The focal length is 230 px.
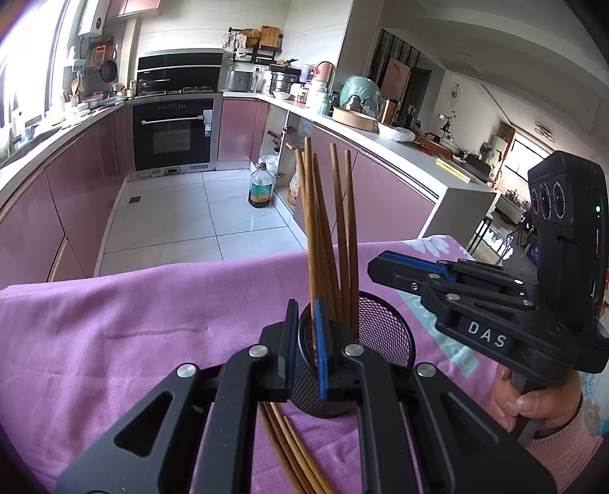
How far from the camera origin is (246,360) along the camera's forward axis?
0.232ft

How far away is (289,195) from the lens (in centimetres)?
159.3

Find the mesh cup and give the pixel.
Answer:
[384, 334]

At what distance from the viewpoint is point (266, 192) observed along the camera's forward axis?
166.1 cm

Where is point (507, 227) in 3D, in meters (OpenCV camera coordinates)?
(3.643, -0.315, 3.060)

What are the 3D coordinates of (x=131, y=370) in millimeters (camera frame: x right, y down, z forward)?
(-166, 119, 151)

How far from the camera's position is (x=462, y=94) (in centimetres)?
314.3

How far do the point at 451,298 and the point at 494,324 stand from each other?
0.087 ft

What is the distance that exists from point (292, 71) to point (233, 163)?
1.038 meters

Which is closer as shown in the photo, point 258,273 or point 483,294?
point 483,294

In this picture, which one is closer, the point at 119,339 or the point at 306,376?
the point at 306,376

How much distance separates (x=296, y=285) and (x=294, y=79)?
1.816m

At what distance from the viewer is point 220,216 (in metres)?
1.540

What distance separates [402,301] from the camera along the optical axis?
0.987ft

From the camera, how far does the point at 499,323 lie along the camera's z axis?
65 mm

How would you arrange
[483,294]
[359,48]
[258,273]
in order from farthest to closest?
[359,48] > [258,273] > [483,294]

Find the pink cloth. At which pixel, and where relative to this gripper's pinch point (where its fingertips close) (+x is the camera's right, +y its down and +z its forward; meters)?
(133, 342), offset (-0.173, 0.063, 0.041)

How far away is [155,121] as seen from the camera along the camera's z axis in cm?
144.5

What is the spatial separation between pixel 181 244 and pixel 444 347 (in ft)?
4.510
